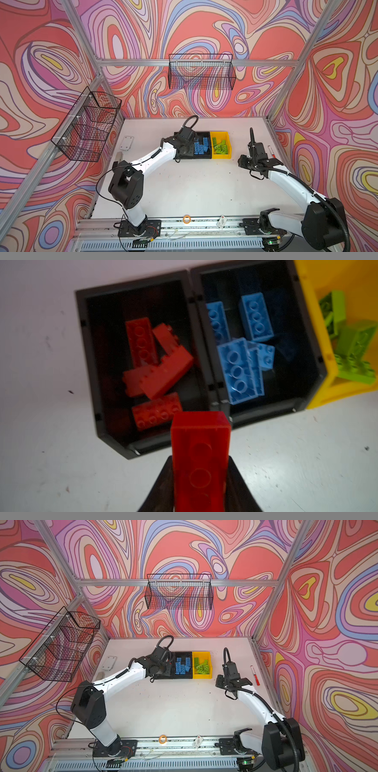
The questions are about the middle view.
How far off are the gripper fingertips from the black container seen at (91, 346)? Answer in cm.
~14.5 cm.
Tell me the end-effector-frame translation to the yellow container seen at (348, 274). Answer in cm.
Right by 21.8 cm; up by 12.6 cm; forward by 18.6 cm.
